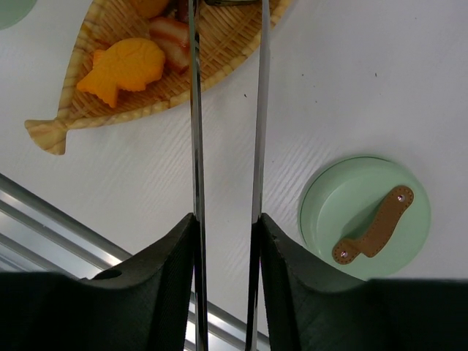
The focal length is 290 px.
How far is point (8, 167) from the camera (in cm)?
25.4
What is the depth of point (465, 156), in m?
0.243
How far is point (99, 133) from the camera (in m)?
0.246
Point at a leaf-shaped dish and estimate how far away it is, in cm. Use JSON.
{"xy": [229, 29], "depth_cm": 21.7}
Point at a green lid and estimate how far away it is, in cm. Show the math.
Pixel: (341, 200)
Endpoints: (307, 186), (422, 244)
Size in the image = sqrt((422 - 307)**2 + (244 - 186)**2) = 129 px
Real size ~ 10.6 cm
Depth = focal length * real size / size in the image = 290 * 10.6 / 129 = 23.8 cm
